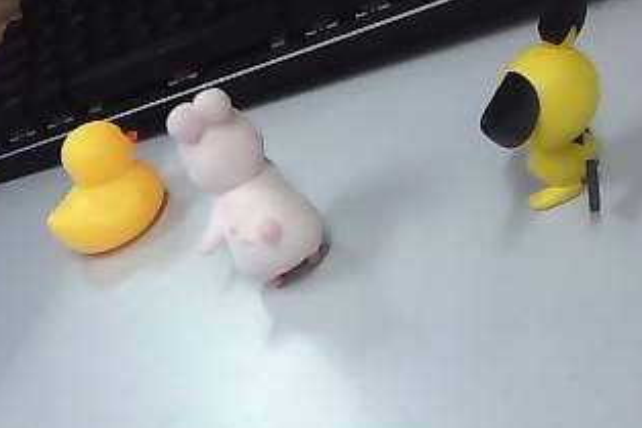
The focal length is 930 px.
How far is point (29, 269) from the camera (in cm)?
40.3
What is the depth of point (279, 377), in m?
0.29
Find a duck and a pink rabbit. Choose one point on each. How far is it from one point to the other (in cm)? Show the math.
Duck: at (103, 187), depth ≈ 37.6 cm
Pink rabbit: at (248, 211), depth ≈ 30.7 cm
Difference in the image plane ≈ 6.4 cm
Depth difference = 37.6 - 30.7 = 6.9 cm
Total distance = √(difference in the image plane² + depth difference²) = √(6.4² + 6.9²) = 9.4 cm
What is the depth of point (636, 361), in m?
0.24
